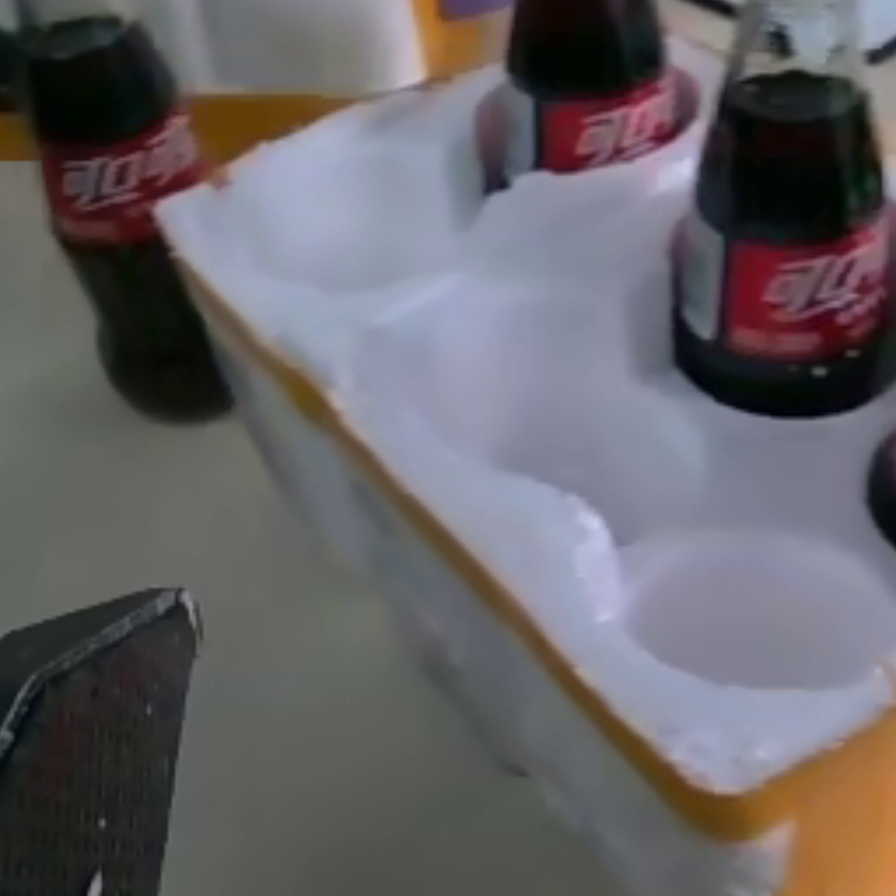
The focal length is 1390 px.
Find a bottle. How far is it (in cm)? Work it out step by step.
Position in the image: (113, 131)
Endpoints: (40, 158), (191, 125)
Apparent size = √((191 − 40)² + (158 − 125)²) = 155 px
Physical size ≈ 4.5 cm
Depth = focal length × physical size ÷ apparent size = 1390 × 4.5 ÷ 155 = 40.4 cm
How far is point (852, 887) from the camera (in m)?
0.289
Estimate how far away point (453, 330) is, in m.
0.337
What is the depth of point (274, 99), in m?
0.539
